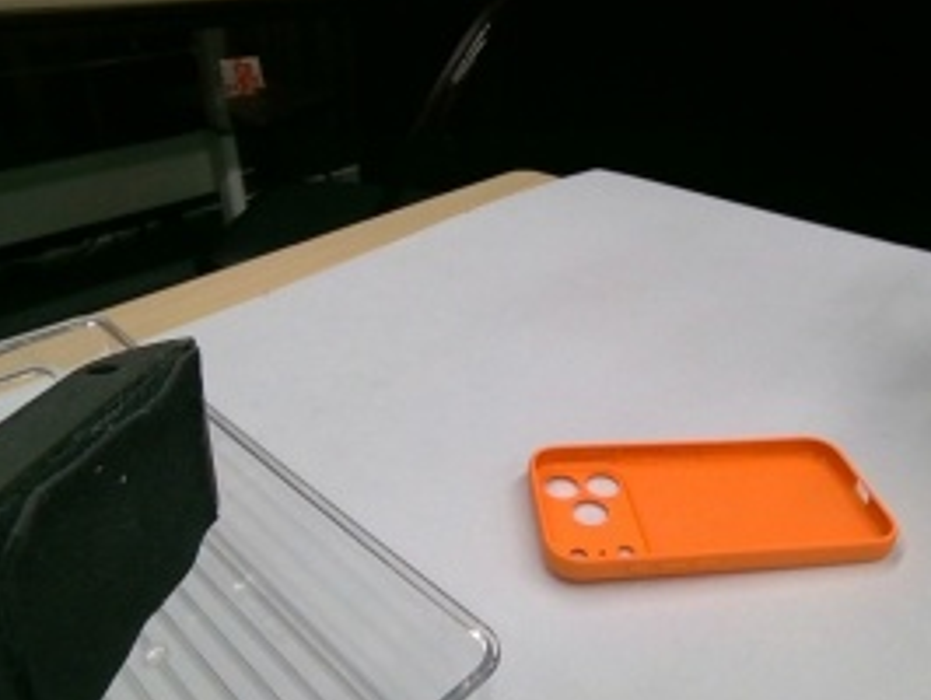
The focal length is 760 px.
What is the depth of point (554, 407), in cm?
40.8
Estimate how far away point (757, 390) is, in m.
0.429
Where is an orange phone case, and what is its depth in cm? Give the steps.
Position in the image: (726, 505)
Edges: (538, 514), (881, 502)
Size in the image = sqrt((881 - 538)**2 + (514 - 502)**2) = 343 px
Physical size ~ 15.5 cm
Depth = focal length * physical size / size in the image = 760 * 15.5 / 343 = 34.3 cm
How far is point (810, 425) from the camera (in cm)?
40.1
